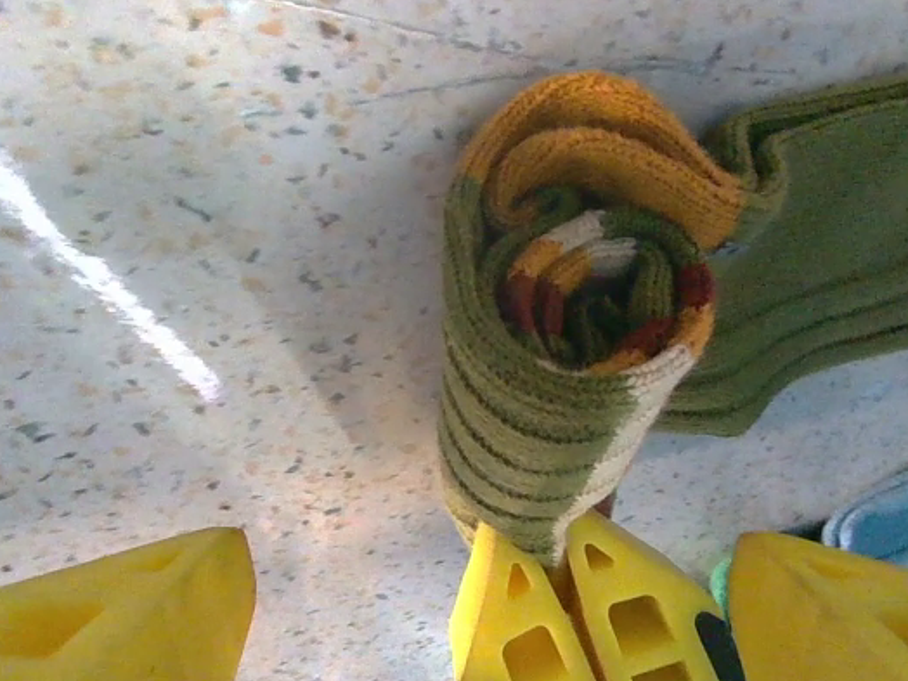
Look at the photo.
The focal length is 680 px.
1. What's the z-distance of the sock at (586, 205) from the camera?
12.0 centimeters.
2. For alignment with the sock at (586, 205), is a rightward move of the end effector required? (Y/N)
Y.
